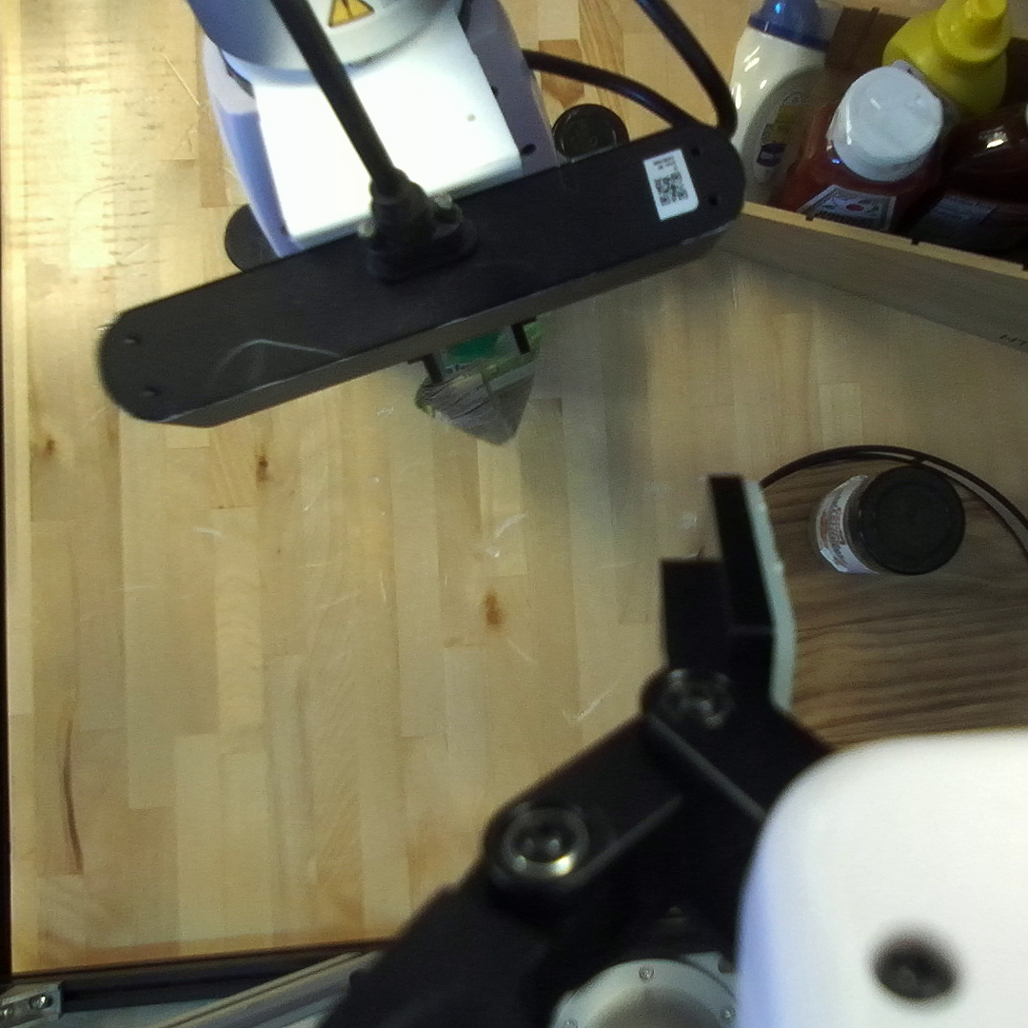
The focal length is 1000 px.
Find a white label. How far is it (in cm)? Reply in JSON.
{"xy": [840, 205], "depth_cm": 57.3}
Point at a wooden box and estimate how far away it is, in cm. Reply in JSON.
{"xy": [1006, 301], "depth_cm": 58.9}
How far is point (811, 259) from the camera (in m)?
0.626
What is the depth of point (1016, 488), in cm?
65.5
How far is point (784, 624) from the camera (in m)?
0.112
